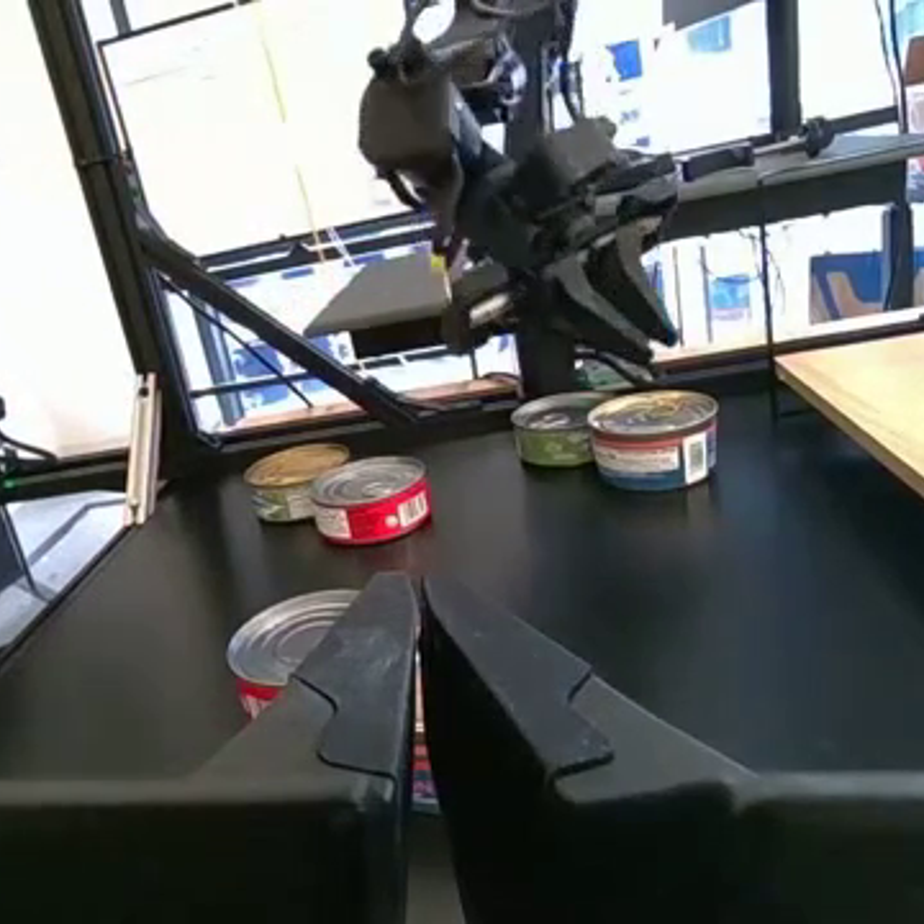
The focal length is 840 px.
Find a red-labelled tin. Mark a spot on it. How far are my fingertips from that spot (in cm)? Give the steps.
Where the fingertips would meet: pixel (429, 610), depth ≈ 10.9 cm
Red-labelled tin: pixel (370, 496), depth ≈ 56.5 cm
Ahead = object depth - fingertip depth = 56.5 - 10.9 = 45.6 cm
Right of the fingertips ≈ 0.5 cm
Down from the fingertips ≈ 0.1 cm
Straight-line distance = √(ahead² + right² + down²) = √(45.6² + 0.5² + 0.1²) = 45.6 cm
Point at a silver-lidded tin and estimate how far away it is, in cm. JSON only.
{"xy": [553, 432], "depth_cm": 61.8}
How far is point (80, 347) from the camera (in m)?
2.848
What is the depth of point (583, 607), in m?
0.447
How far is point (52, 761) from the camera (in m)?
0.413
